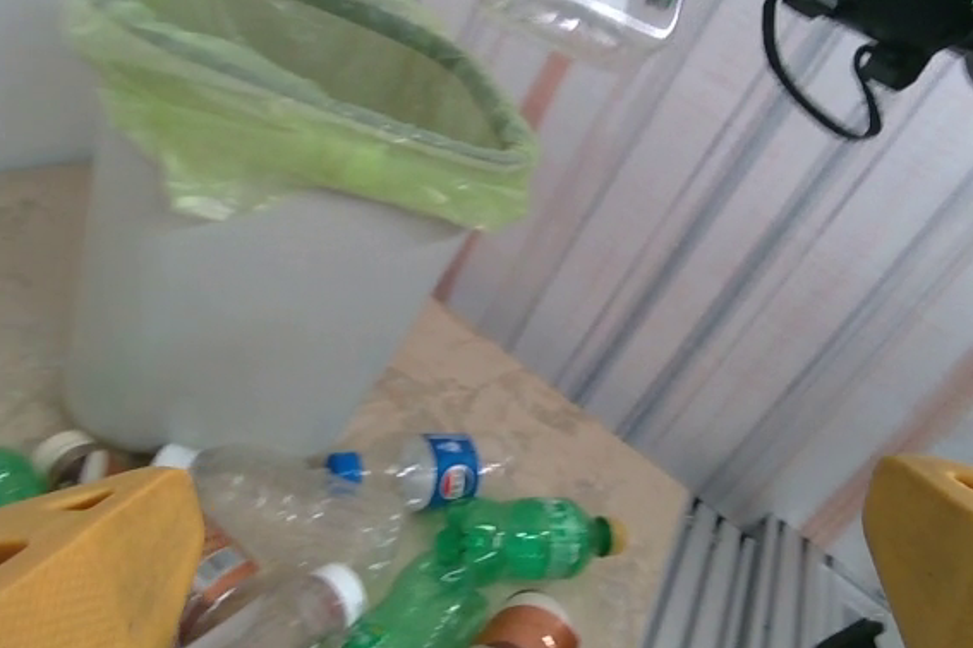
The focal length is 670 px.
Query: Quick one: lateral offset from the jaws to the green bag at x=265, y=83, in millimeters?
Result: left: 118
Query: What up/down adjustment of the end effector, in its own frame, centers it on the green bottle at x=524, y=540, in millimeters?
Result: down: 334
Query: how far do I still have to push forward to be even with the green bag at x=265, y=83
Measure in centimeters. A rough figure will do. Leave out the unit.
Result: 23
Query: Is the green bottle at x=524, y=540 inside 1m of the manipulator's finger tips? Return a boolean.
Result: true
